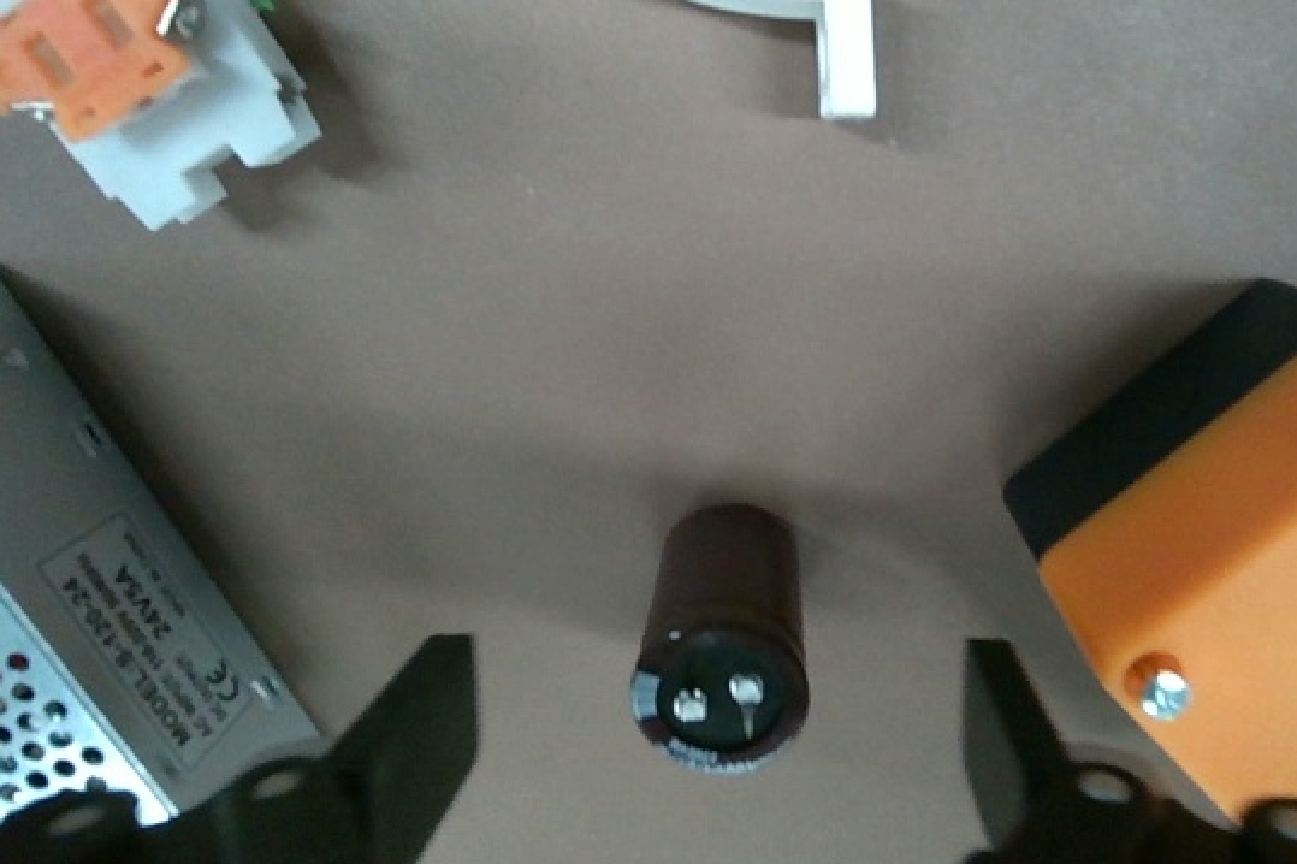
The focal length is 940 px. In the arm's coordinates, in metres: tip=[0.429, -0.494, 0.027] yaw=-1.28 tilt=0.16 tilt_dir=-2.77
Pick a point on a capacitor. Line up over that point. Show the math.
Capacitor: at (718, 684)
Where the gripper would land: (719, 699)
Error right in the image: about 0.001 m
Error up in the image: about 0.009 m
Image right, in the arm's axes = (cos(yaw), sin(yaw)) = (cos(-1.28), sin(-1.28)) = (0.287, -0.958)
Image up, in the arm's axes = (-sin(yaw), cos(yaw)) = (0.958, 0.287)
Move = error right * image right + error up * image up = 0.001 * (0.287, -0.958) + 0.009 * (0.958, 0.287) = (0.009, 0.002) m
Target = tip + move = (0.429, -0.494) + (0.009, 0.002) = (0.438, -0.492) m
Length of the move = sqrt(0.009^2 + 0.002^2) = 0.009 m
Lined up already (within 0.02 m)? 0.009 < 0.02, so yes
